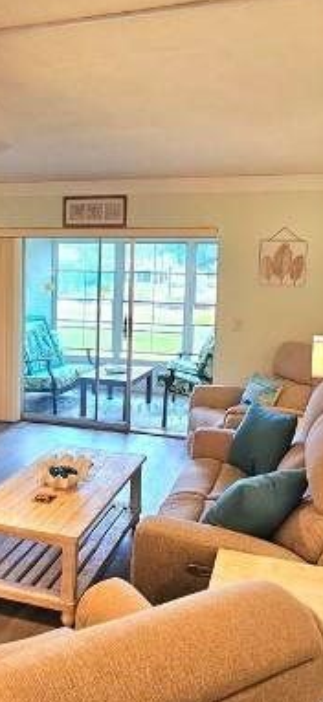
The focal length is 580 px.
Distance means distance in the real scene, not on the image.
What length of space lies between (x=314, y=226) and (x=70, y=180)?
2.28 meters

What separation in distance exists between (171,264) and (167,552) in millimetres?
5541

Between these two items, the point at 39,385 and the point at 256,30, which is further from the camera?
the point at 39,385

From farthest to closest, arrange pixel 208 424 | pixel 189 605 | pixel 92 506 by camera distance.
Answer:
pixel 208 424
pixel 92 506
pixel 189 605

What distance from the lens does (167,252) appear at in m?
7.33

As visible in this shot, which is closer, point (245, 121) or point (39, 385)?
point (245, 121)

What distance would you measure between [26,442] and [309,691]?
464 centimetres

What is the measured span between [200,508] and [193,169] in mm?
3108

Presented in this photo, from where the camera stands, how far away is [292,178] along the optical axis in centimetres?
507

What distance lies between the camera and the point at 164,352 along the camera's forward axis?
7.55m

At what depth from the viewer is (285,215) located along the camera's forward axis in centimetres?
514

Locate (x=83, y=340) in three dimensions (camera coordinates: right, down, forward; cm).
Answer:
(-98, -15, 708)

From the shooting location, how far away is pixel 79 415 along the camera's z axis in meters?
6.39

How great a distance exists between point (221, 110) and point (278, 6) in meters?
1.21

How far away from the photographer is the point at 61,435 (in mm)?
5531

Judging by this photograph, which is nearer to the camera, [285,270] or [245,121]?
[245,121]

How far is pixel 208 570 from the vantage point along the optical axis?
2.11m

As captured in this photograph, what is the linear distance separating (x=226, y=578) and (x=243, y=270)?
3.79m

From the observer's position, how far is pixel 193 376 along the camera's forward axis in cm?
658

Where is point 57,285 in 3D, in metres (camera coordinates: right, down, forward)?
(-1.27, -0.81, 6.91)

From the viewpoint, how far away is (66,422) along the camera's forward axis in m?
5.96

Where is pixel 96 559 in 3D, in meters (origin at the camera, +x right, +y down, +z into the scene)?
(-0.35, 1.10, 3.07)

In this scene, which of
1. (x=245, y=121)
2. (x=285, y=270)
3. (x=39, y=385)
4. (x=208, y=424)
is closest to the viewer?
(x=245, y=121)
